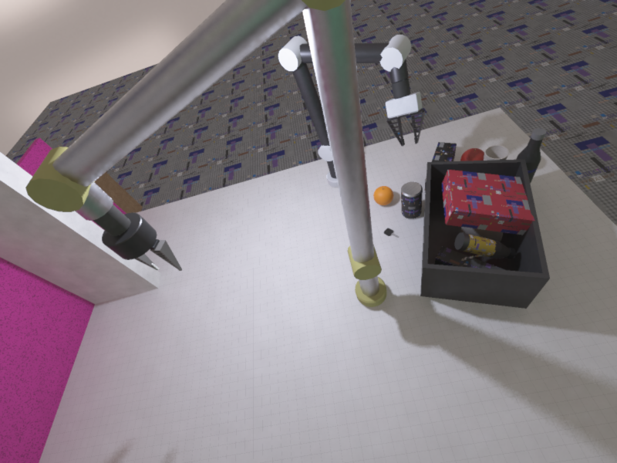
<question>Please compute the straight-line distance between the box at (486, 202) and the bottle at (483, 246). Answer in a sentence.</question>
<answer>That's roughly 4.5 in.</answer>
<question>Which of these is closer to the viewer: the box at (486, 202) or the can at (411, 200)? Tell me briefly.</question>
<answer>Should be the box.</answer>
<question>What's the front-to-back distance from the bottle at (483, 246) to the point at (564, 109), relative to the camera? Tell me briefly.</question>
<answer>45.7 in farther.</answer>
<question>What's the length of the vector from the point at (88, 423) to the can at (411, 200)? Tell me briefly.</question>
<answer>About 47.4 in.</answer>
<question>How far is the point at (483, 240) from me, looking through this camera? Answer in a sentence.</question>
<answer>It's 31.5 in away.</answer>
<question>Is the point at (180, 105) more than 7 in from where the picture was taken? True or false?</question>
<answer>True.</answer>
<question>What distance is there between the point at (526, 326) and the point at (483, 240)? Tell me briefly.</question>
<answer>9.3 in</answer>
